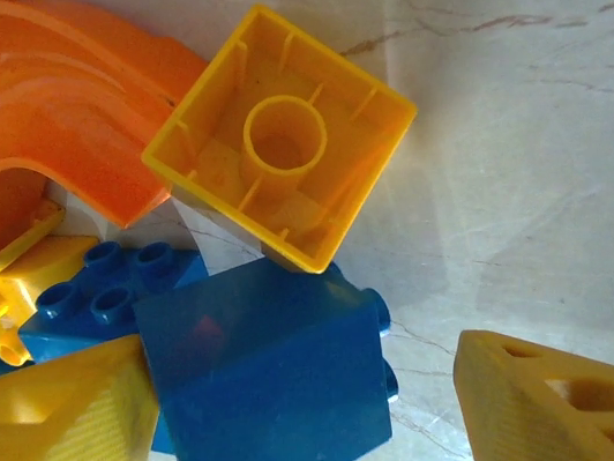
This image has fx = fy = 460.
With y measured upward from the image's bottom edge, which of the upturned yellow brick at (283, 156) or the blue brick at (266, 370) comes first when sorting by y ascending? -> the blue brick
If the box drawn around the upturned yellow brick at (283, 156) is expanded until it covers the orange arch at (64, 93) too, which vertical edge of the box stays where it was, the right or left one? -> right
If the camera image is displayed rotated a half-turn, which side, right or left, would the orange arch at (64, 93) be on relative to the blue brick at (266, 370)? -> right
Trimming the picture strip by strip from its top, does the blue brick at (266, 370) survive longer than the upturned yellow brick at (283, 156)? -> yes
